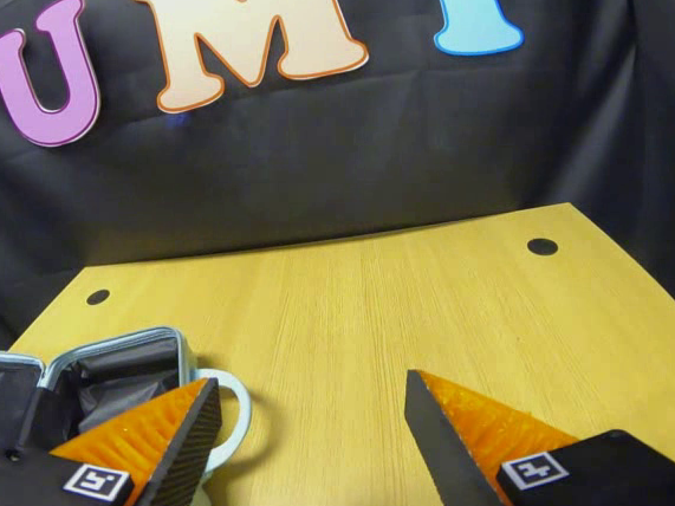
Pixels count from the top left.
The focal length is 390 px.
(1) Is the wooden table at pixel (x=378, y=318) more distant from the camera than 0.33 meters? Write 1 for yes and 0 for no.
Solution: 1
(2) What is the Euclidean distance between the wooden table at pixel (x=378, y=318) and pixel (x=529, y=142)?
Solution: 0.486 meters
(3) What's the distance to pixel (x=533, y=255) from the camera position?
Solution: 0.599 meters
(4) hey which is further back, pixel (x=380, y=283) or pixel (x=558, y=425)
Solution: Pixel (x=380, y=283)
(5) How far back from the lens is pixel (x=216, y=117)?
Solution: 0.586 meters
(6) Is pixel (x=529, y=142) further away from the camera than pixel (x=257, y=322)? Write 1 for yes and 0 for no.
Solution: 1
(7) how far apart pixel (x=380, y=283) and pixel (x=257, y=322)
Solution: 0.207 meters
